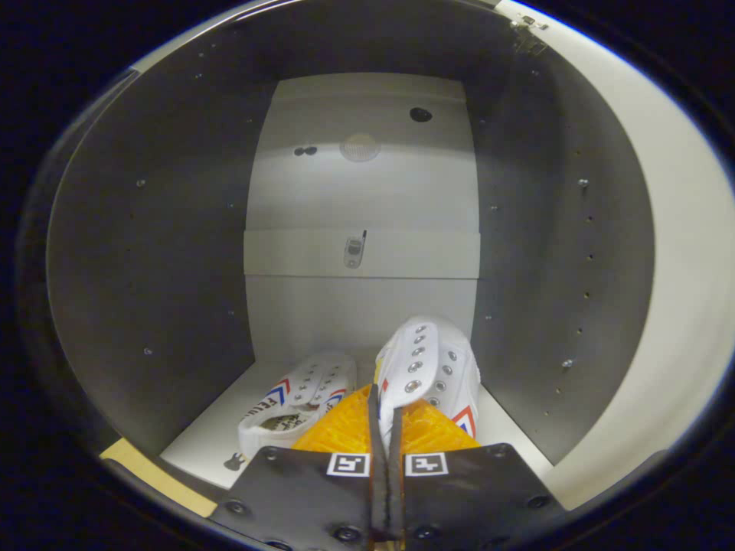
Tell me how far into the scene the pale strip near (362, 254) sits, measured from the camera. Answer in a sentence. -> Along the camera's viewing axis, the pale strip near (362, 254) is 346 millimetres out.
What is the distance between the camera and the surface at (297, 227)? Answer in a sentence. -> From the viewpoint of this photo, the surface at (297, 227) is 345 millimetres away.
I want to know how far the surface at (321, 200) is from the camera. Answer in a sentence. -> The surface at (321, 200) appears at a camera distance of 342 millimetres.
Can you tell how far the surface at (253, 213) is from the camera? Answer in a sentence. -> The estimated depth of the surface at (253, 213) from the camera is 343 millimetres.
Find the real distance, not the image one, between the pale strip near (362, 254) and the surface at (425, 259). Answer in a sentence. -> A string stretched from the pale strip near (362, 254) to the surface at (425, 259) would measure 88 millimetres.
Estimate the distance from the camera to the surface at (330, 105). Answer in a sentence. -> Looking through the camera, the surface at (330, 105) is about 328 millimetres away.
